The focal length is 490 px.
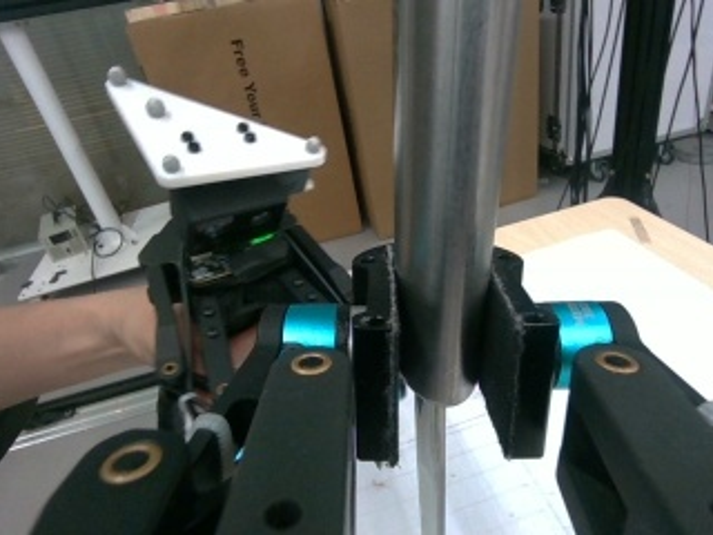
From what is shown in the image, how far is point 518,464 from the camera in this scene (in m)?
0.337

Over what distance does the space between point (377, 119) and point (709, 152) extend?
1668mm

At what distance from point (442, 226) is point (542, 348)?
0.082 feet

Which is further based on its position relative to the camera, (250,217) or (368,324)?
(250,217)

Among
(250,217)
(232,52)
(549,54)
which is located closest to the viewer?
(250,217)

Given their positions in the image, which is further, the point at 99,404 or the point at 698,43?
the point at 698,43

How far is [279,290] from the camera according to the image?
228 millimetres

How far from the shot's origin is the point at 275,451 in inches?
2.09

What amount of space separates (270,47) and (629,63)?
1.110 m

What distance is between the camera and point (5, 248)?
8.514ft

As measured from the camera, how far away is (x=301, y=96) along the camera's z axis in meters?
1.754

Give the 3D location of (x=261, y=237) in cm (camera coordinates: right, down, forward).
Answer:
(-4.4, -1.4, 23.3)

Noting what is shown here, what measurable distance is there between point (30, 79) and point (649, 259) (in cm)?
214.5

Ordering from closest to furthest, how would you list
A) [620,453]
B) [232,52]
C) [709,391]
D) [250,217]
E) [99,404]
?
[620,453] < [250,217] < [709,391] < [99,404] < [232,52]

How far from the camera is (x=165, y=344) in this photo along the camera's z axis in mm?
197

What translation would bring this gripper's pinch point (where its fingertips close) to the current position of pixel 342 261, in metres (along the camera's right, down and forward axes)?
(-0.068, -0.028, 1.777)

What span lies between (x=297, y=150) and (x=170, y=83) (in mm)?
1631

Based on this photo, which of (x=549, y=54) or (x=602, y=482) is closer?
(x=602, y=482)

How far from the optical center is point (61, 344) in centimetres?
33.9

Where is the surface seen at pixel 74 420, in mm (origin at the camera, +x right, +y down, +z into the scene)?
(-793, 431, 1406)

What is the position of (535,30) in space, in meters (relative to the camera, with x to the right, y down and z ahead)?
(0.660, -0.873, 1.734)

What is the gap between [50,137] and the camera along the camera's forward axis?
7.830 ft

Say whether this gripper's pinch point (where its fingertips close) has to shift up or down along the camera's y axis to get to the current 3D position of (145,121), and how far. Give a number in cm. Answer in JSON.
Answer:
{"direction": "up", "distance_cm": 6.4}

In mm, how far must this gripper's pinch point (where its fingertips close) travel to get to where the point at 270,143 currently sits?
126

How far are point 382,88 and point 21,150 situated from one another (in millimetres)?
1824

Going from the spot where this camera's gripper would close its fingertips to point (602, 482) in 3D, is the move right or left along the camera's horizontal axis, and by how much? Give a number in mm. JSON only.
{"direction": "right", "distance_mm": 20}

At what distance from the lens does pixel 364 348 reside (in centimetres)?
7.6
